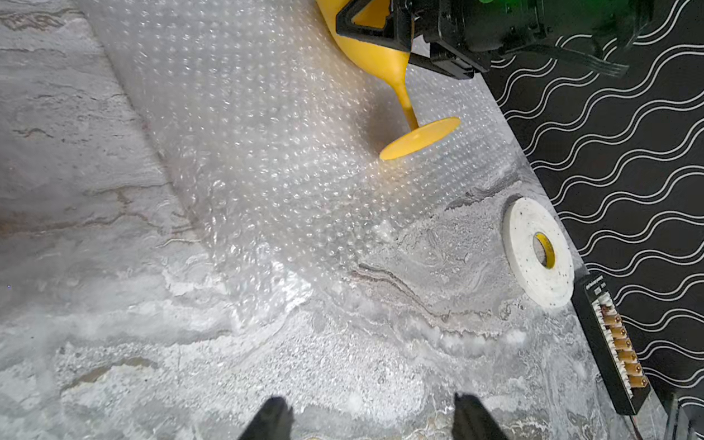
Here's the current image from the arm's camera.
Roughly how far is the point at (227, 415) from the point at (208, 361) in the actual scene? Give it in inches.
Approximately 1.2 inches.
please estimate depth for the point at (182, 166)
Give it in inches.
9.6 inches.
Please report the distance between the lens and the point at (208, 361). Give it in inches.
Close to 8.7 inches.
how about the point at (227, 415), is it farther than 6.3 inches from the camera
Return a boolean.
True
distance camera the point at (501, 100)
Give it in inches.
It's 22.3 inches away.
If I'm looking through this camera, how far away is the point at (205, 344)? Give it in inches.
8.7 inches from the camera.
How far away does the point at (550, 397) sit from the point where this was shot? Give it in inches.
It's 14.6 inches away.
